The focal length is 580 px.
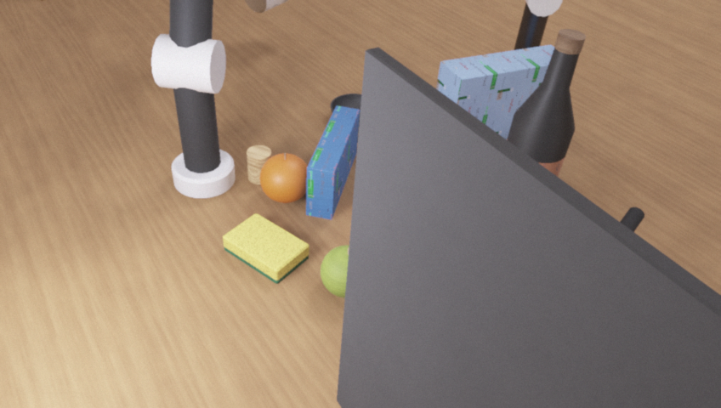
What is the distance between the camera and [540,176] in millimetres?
213

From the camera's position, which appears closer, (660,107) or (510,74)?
(510,74)

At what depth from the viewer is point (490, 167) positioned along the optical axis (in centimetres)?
23.3

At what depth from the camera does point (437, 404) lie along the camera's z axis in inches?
13.15

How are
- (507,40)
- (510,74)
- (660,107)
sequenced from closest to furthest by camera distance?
(510,74), (660,107), (507,40)

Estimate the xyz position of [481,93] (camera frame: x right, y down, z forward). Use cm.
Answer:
(18.8, -17.2, 90.7)

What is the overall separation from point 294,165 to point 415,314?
529mm

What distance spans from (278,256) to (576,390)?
21.42 inches

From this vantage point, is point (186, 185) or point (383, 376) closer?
point (383, 376)

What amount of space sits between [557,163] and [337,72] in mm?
578

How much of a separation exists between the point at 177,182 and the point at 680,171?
0.83 meters

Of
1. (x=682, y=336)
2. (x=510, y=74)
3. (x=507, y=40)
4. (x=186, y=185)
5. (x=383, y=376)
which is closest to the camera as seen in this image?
(x=682, y=336)

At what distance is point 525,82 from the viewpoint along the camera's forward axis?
93.2 centimetres

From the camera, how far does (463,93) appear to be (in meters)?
0.89

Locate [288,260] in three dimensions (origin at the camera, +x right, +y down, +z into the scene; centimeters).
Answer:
(-9.1, 7.1, 73.7)

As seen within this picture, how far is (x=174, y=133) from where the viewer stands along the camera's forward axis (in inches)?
38.40

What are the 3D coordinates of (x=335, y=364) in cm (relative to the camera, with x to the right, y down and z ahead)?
(-2.8, 18.0, 65.5)

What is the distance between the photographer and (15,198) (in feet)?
2.71

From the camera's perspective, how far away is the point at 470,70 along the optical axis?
896mm

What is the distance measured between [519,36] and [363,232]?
0.90m

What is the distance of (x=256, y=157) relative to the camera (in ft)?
2.83

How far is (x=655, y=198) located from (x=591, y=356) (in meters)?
0.82
